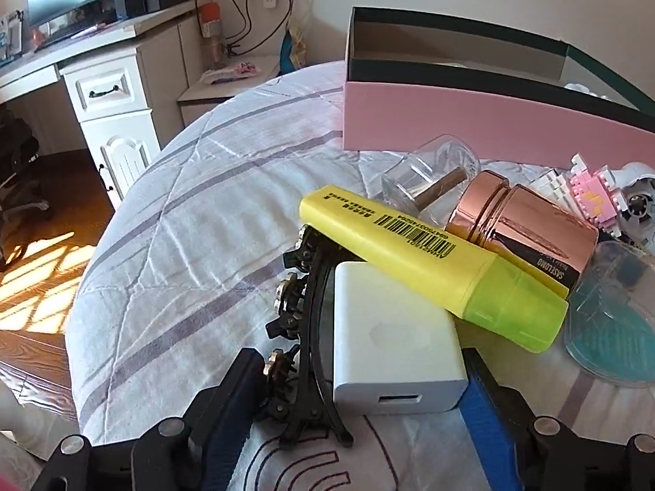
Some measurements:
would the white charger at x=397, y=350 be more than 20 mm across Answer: Yep
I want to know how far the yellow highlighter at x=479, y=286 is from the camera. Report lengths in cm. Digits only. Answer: 9.6
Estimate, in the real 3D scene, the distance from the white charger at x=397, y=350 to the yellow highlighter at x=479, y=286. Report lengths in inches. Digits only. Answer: 1.1
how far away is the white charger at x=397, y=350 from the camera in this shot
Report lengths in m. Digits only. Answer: 0.099
